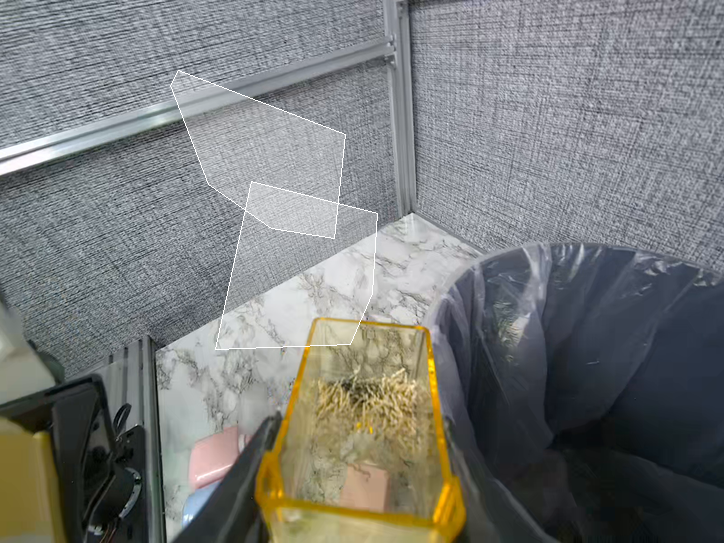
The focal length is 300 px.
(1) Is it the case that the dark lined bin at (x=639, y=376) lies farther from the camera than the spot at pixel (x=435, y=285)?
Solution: no
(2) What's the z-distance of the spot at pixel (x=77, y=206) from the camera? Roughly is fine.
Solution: approximately 53 cm
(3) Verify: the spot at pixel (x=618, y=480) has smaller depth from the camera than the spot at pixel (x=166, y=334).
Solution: yes
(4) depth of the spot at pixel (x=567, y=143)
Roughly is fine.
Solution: approximately 50 cm
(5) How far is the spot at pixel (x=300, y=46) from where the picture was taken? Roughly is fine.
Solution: approximately 60 cm
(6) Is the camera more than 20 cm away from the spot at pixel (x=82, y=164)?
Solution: yes
